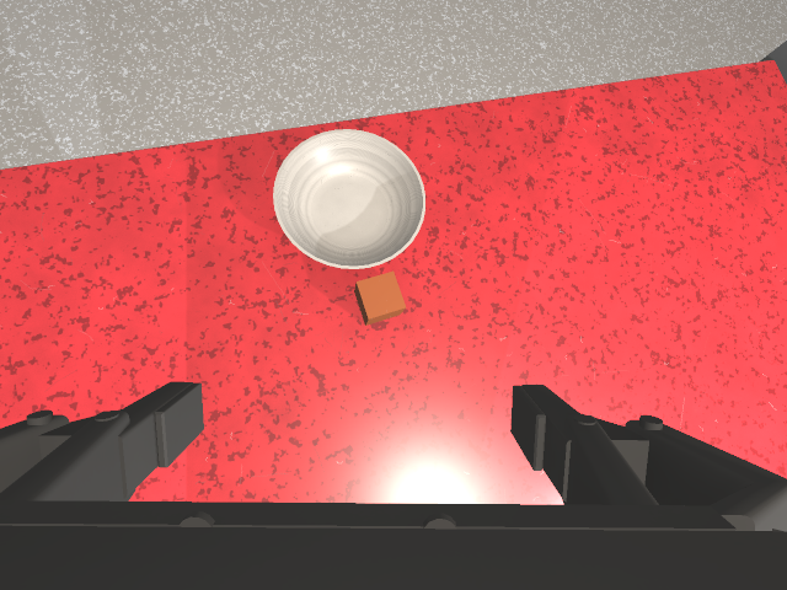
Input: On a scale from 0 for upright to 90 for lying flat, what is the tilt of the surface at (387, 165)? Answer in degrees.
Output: 43°
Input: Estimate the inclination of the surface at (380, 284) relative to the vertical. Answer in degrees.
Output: 90°
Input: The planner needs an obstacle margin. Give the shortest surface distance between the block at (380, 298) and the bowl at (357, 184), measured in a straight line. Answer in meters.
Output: 0.010 meters
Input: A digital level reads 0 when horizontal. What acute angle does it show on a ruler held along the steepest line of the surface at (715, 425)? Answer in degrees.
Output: 0°
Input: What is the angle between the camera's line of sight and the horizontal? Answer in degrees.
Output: 74°
